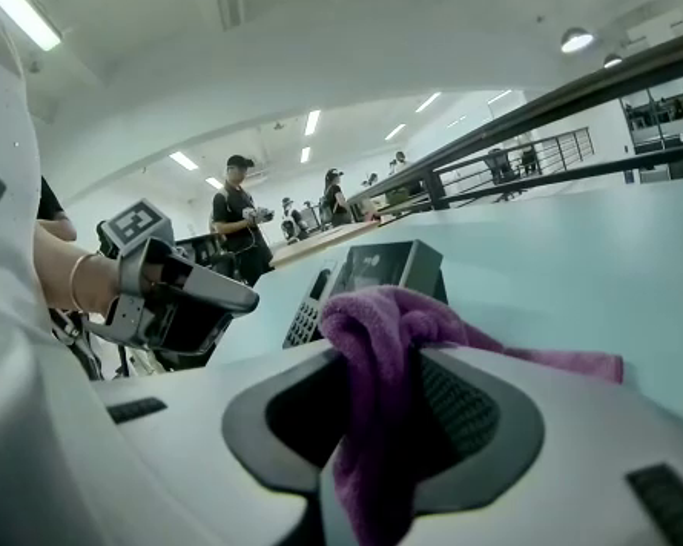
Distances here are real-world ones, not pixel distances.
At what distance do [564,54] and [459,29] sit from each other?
299.0 cm

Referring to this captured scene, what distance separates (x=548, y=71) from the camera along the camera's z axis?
2414 mm

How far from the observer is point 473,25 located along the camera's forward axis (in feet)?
6.084

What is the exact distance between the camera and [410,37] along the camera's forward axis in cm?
199.1

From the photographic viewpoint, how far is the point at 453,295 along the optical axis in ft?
0.906

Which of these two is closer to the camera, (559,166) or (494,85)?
(494,85)

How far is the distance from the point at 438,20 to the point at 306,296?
13.272ft

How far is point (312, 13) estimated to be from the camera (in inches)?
68.96

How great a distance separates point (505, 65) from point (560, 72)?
2.127 m

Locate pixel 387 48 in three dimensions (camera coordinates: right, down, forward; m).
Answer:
(0.467, -2.845, 2.060)

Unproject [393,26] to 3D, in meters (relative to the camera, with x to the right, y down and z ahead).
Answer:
(0.526, -3.146, 1.900)

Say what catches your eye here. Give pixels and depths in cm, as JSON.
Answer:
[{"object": "cloth", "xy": [386, 373], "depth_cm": 9.1}]

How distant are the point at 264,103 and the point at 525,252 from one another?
2.923 metres

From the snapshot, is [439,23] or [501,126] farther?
[439,23]

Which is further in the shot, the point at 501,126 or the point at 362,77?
the point at 362,77

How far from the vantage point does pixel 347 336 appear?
0.303ft

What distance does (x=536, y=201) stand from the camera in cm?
45.8

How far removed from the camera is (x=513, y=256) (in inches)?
11.07
